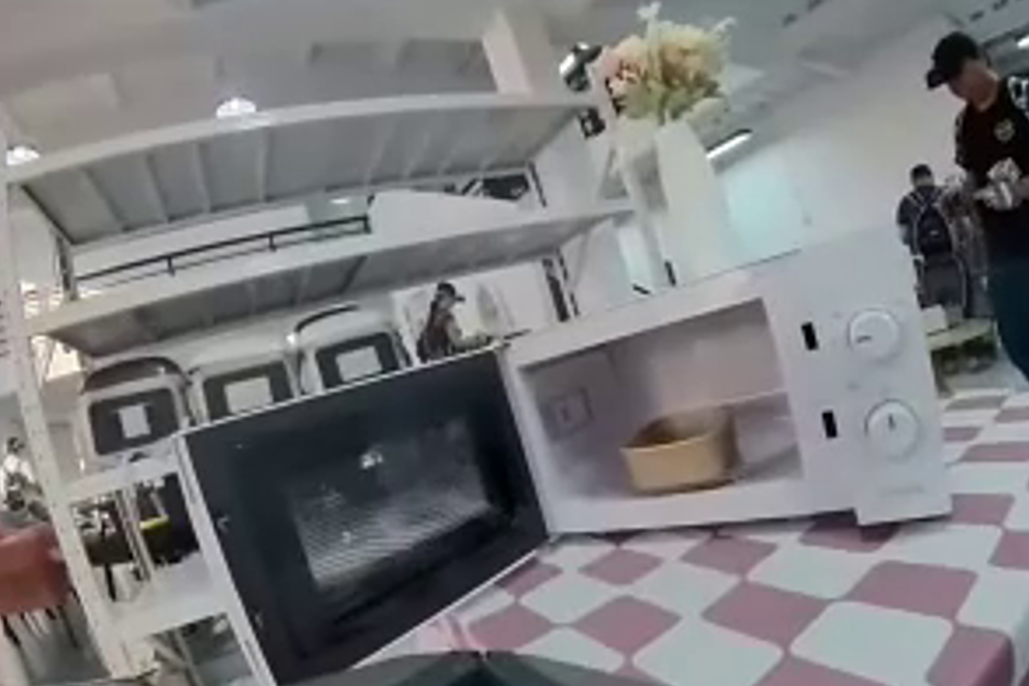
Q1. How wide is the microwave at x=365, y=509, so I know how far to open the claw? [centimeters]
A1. 23 centimeters.

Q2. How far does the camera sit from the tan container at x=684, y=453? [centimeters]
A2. 51 centimeters.

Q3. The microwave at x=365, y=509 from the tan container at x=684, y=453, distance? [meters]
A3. 0.32 meters.

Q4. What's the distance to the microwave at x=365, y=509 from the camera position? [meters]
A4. 0.47 meters.

